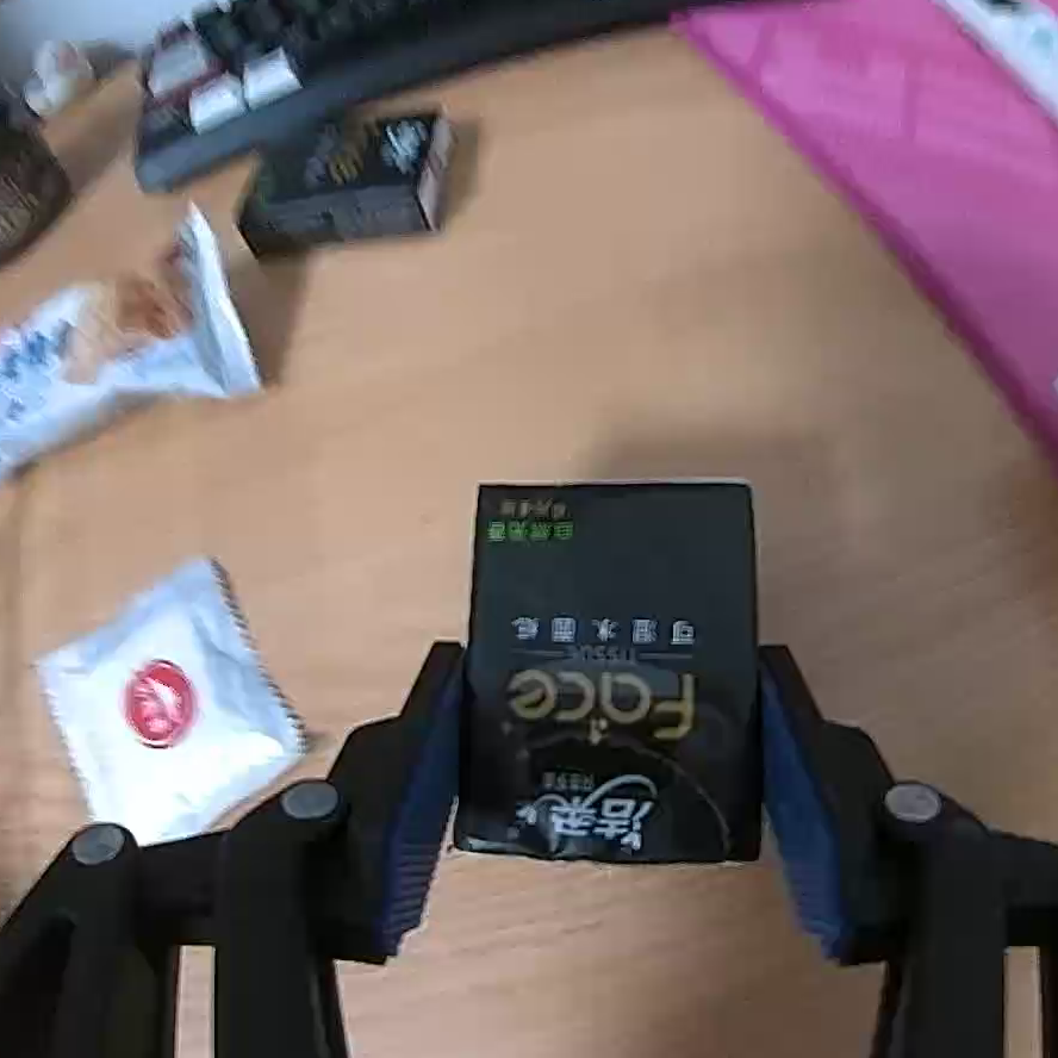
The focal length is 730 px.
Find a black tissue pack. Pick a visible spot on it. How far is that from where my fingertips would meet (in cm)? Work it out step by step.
Where the fingertips would meet: at (602, 660), depth ≈ 13.1 cm
Black tissue pack: at (612, 673), depth ≈ 10.8 cm
Forward = object depth − fingertip depth = 10.8 − 13.1 = -2.3 cm
Right of the fingertips ≈ 0.2 cm
Down from the fingertips ≈ -0.4 cm
Straight-line distance = √(forward² + right² + down²) = √((-2.3)² + 0.2² + (-0.4)²) = 2.3 cm
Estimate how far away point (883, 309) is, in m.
0.187
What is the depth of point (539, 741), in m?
0.104
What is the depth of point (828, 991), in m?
0.112
